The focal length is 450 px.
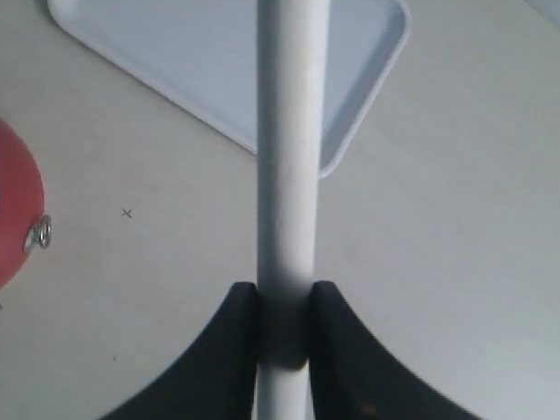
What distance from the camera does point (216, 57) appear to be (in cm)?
37.8

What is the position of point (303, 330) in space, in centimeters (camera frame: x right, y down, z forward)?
(0.6, 2.9, 11.0)

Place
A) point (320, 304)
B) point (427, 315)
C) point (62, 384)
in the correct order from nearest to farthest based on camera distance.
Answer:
point (320, 304) → point (62, 384) → point (427, 315)

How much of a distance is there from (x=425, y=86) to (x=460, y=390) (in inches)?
10.64

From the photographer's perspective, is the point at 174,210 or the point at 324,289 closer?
the point at 324,289

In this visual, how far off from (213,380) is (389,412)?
28mm

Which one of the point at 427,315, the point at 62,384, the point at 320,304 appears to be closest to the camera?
the point at 320,304

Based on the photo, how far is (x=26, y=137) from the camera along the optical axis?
0.346 metres

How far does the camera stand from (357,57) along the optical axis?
0.404m

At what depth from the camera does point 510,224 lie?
41.9 cm

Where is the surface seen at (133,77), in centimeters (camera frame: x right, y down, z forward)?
(-11.9, -10.8, 36.5)

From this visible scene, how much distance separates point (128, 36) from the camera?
0.365m

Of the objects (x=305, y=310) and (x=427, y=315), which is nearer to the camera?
(x=305, y=310)

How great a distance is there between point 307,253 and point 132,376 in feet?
0.954

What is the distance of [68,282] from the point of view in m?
0.342

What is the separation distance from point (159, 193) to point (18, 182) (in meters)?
0.110

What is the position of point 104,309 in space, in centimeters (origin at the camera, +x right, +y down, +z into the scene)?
(-13.2, 7.5, 34.5)

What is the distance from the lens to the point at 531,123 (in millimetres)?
435

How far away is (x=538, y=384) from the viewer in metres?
0.407

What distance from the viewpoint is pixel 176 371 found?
77 mm

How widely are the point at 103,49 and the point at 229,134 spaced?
0.394ft

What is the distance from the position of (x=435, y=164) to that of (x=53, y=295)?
1.097 feet

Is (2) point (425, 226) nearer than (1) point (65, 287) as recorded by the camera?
No
